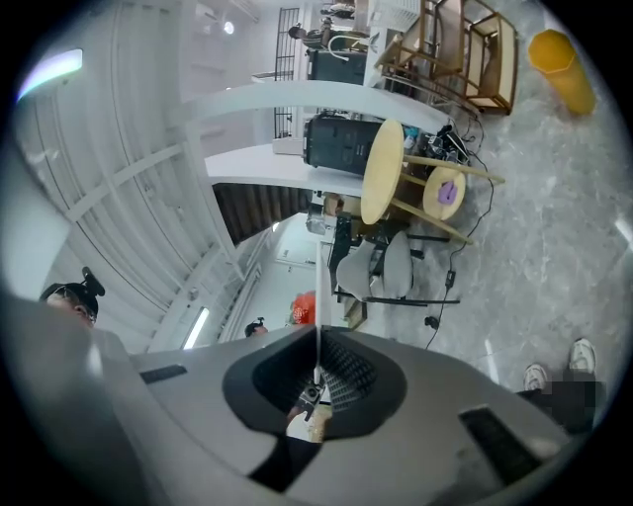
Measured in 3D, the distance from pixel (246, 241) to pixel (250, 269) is 0.64 m.
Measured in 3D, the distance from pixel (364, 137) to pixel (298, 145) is 1.49 m.
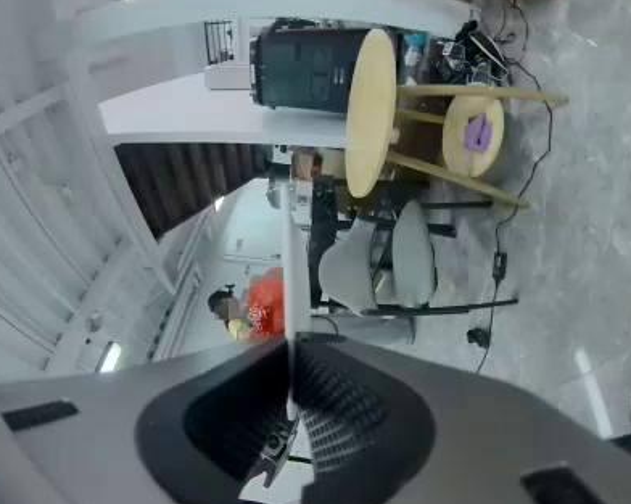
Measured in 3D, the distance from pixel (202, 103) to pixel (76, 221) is 1.56 m.
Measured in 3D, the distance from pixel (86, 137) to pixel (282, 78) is 1.54 m.
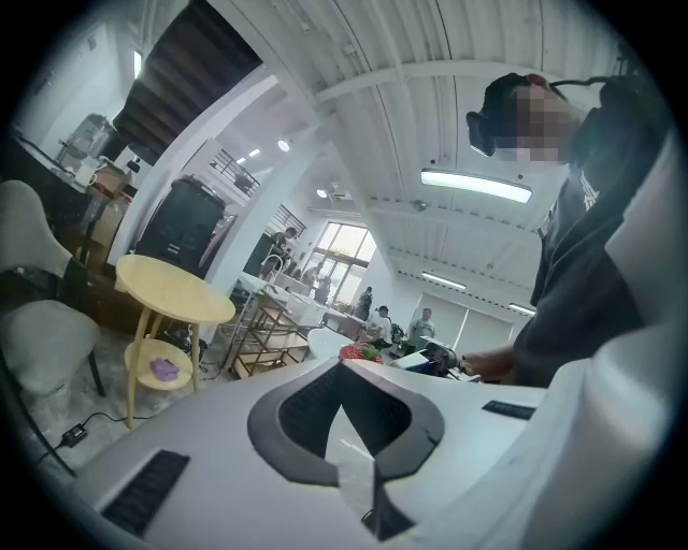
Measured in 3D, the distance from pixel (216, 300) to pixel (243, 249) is 0.68 m.
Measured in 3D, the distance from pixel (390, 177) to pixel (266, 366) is 2.81 m.
